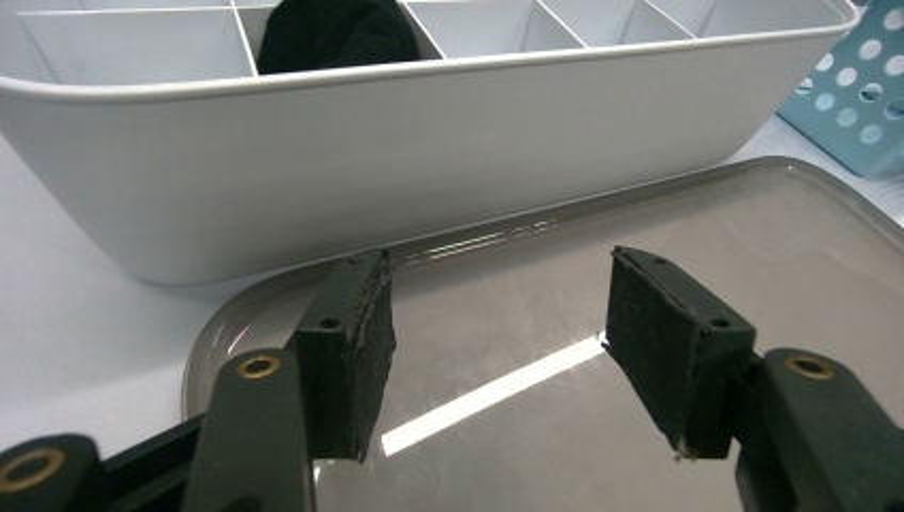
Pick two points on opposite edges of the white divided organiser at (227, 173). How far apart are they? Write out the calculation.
Physical size ~ 26.9 cm
Edge pixels: (11, 140), (745, 140)
Apparent size = 745 - 11 = 734 px
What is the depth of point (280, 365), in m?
0.066
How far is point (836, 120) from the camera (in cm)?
25.9
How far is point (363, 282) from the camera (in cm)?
8.4
